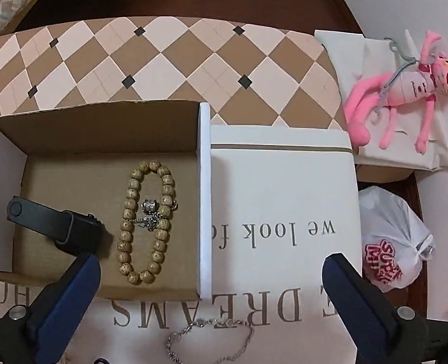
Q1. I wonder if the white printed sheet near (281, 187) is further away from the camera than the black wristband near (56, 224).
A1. Yes.

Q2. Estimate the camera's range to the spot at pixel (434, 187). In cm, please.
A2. 59.6 centimetres.

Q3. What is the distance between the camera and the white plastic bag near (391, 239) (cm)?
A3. 53.0 centimetres.

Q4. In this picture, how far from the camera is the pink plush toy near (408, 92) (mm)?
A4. 554 millimetres.

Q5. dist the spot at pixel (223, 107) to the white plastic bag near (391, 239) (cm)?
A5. 52.5 centimetres.

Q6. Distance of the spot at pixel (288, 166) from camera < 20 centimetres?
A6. No.

